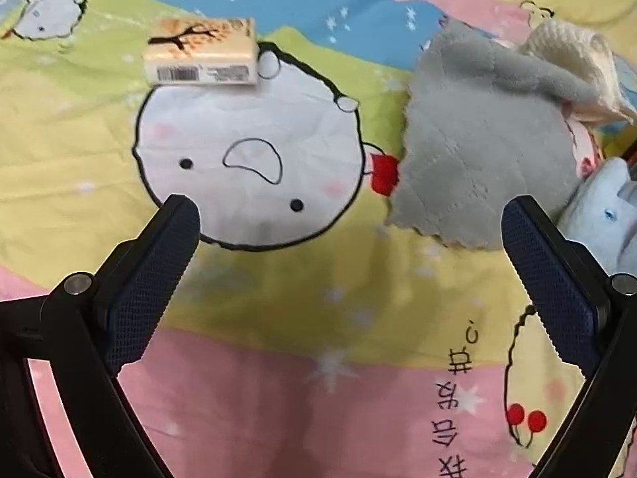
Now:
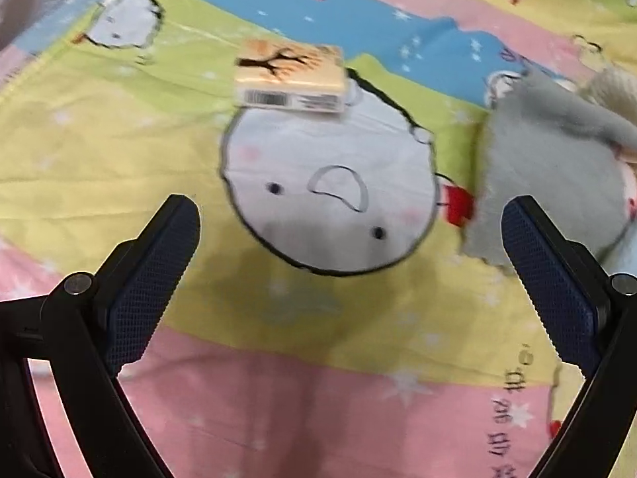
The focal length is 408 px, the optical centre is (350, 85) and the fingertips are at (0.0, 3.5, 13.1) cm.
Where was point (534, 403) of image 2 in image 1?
[484, 385]
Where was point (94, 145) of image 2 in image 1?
[15, 132]
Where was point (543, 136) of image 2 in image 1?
[473, 93]
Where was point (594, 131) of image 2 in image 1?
[532, 85]
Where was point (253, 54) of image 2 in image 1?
[164, 32]
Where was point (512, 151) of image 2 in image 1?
[436, 111]
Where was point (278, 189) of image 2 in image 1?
[190, 164]
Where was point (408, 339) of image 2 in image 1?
[332, 317]
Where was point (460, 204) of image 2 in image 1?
[387, 172]
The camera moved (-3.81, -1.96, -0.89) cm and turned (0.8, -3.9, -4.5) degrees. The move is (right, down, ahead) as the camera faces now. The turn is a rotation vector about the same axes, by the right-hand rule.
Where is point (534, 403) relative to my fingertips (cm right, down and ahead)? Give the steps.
Match in image 1: (484, 385)
Lens distortion: too large to triangulate
Depth ≈ 16.8 cm
Right of the camera ≈ 10.9 cm
Down from the camera ≈ 18.8 cm
From the fingertips = (right, down, depth) − fingertips = (10.9, 18.8, 16.8) − (0.0, 3.5, 13.1) = (10.9, 15.3, 3.7) cm
Between the fingers? no
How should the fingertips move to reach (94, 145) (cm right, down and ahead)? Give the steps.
Match in image 1: (15, 132)
Lens distortion: too large to triangulate
Depth ≈ 20.0 cm
Right of the camera ≈ -14.7 cm
Down from the camera ≈ 3.5 cm
From the fingertips = (right, down, depth) − fingertips = (-14.7, 3.5, 20.0) − (0.0, 3.5, 13.1) = (-14.7, 0.0, 6.9) cm
Between the fingers? no
